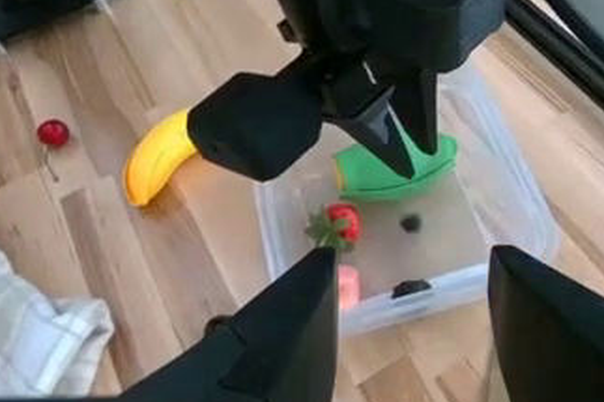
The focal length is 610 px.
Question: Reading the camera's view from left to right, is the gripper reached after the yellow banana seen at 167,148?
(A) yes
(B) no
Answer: (A)

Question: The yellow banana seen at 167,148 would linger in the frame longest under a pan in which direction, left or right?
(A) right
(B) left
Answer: (B)

